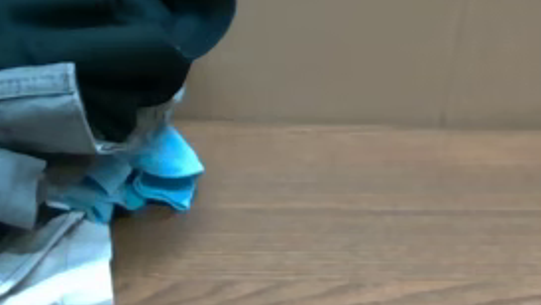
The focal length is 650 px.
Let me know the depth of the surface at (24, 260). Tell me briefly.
366 millimetres, roughly.

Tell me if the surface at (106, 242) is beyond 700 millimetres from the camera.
no

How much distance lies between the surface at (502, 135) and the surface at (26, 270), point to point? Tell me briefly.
Looks like 469 millimetres.

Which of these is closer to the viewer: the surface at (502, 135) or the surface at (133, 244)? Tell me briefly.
Closer: the surface at (133, 244)

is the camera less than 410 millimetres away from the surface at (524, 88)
no

